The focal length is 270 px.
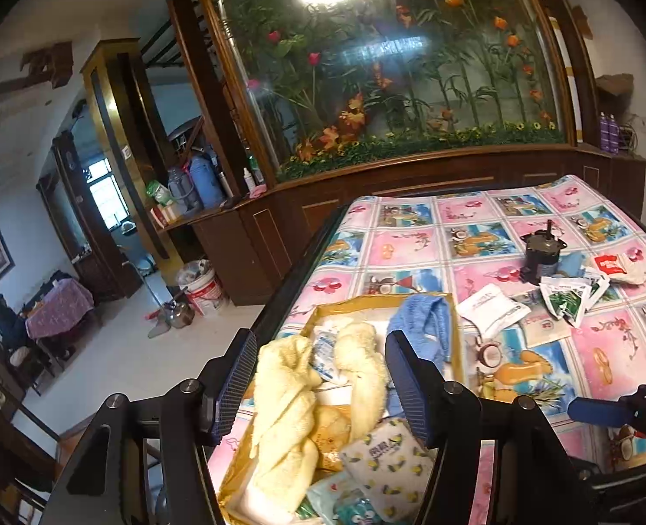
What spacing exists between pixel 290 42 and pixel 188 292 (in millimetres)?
1748

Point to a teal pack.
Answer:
[353,513]

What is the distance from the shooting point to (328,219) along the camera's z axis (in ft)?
2.33

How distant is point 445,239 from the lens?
1.529 feet

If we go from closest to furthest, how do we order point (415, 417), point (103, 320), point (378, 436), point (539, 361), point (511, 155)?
1. point (415, 417)
2. point (378, 436)
3. point (539, 361)
4. point (511, 155)
5. point (103, 320)

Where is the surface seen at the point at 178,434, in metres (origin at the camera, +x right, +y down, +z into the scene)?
(-0.038, 0.045, 0.052)

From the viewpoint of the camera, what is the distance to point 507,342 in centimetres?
24.4

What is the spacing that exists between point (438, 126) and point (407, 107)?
7.26 inches

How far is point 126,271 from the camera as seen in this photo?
9.345 ft

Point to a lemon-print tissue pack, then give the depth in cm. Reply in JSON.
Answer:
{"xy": [388, 465], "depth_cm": 14.2}

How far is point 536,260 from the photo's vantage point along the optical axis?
0.906ft

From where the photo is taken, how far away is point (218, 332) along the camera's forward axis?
1670 millimetres

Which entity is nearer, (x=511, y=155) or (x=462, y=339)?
(x=462, y=339)

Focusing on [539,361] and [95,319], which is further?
[95,319]

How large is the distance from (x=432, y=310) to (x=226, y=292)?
1872 mm

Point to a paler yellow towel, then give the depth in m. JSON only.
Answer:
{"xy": [364, 369], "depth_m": 0.233}

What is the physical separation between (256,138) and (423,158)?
899 millimetres

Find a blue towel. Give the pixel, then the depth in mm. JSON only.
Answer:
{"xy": [423, 326], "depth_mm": 260}

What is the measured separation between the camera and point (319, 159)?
1.38 metres

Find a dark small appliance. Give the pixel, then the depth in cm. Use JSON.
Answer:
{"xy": [540, 257], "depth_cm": 26.9}

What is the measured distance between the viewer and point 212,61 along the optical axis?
1.28 metres

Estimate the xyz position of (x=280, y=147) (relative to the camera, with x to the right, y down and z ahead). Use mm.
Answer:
(-243, -665, 1436)

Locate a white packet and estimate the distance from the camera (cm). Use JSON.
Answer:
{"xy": [492, 309], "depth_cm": 27.5}
